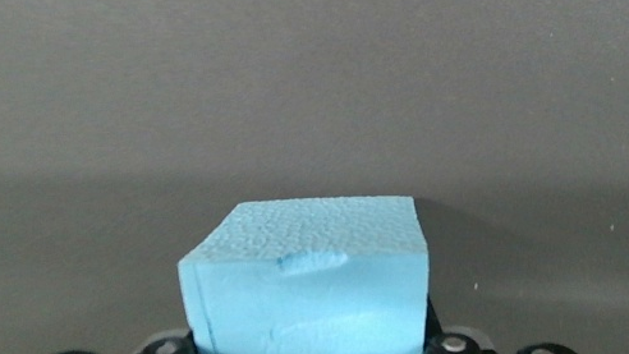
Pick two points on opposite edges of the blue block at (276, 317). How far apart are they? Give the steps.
Actual span: about 5.7 cm
Opposite edges: (188, 317), (425, 317)
Span in the image = 425 - 188 = 237 px
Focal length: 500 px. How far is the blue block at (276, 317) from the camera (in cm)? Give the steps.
Distance = focal length * actual span / span in the image = 500 * 5.7 / 237 = 12.0 cm
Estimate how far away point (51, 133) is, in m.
0.18
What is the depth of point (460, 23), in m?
0.17
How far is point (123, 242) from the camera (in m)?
0.18
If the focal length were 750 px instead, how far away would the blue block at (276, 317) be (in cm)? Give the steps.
Distance = focal length * actual span / span in the image = 750 * 5.7 / 237 = 18.0 cm
